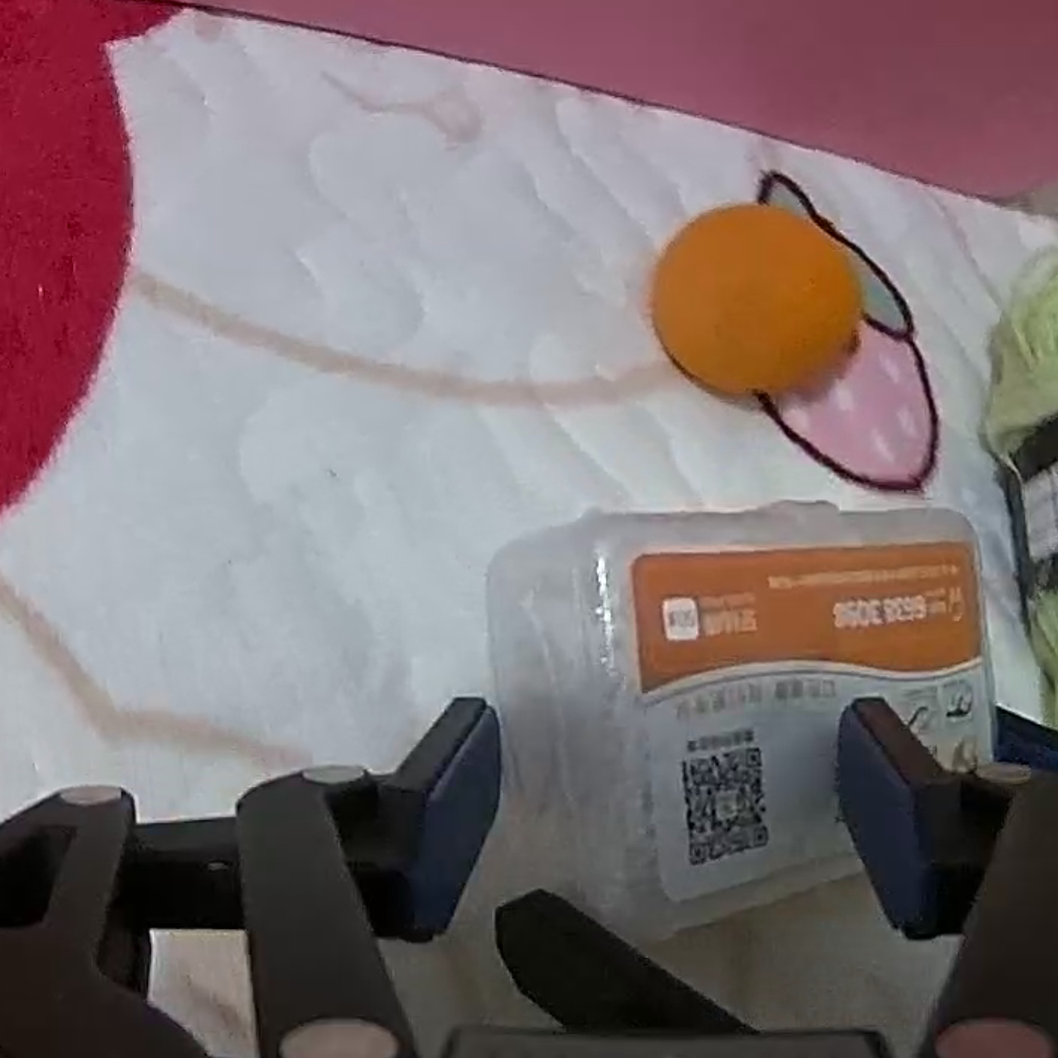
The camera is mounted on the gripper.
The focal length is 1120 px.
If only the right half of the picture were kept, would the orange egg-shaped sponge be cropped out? No
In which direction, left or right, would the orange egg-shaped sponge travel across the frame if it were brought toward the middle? Left
